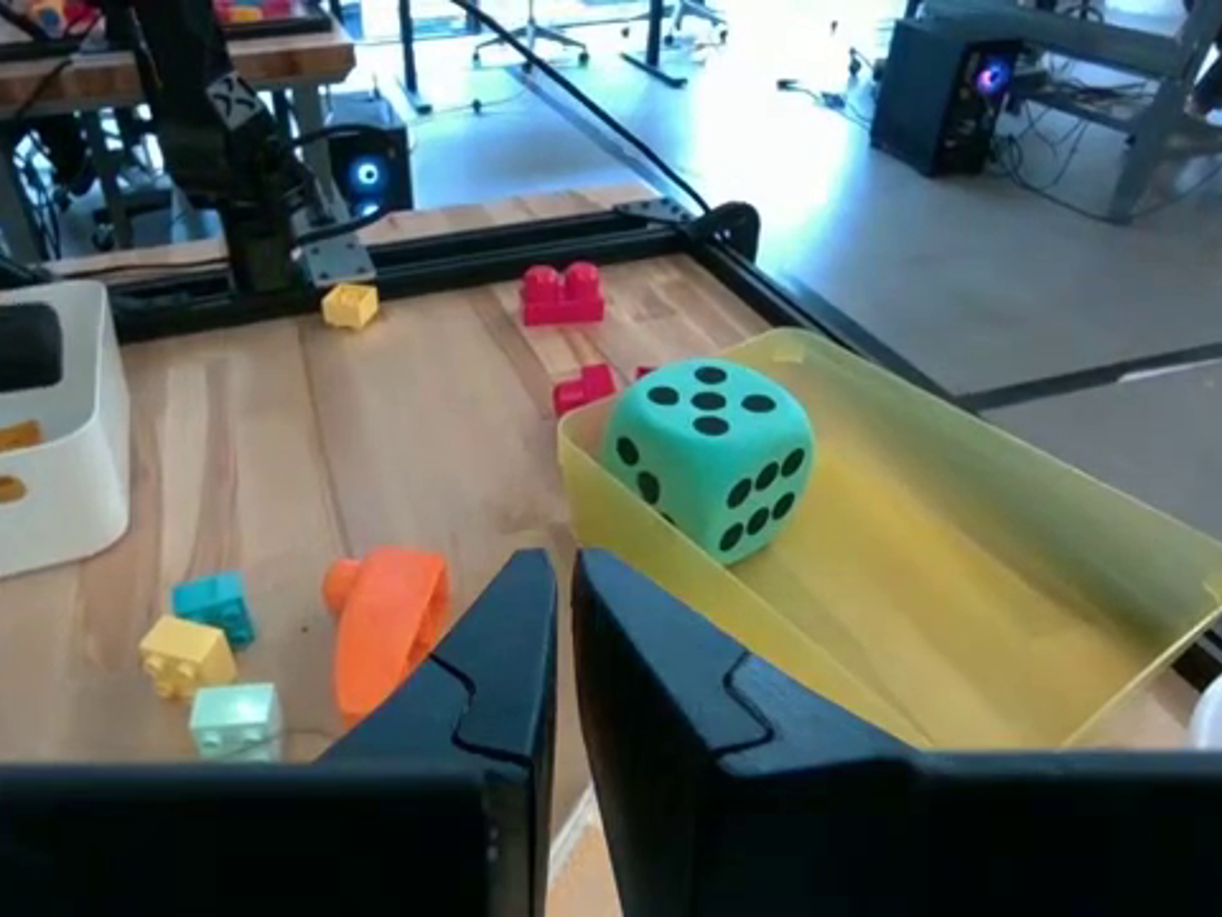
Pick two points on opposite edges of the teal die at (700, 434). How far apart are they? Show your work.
Physical size ~ 10.4 cm
Opposite edges: (636, 383), (793, 508)
Size in pixels = sqrt((793 - 636)**2 + (508 - 383)**2) = 201 px
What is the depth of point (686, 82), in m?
4.420
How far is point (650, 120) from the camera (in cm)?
393.5
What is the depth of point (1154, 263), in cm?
258.7
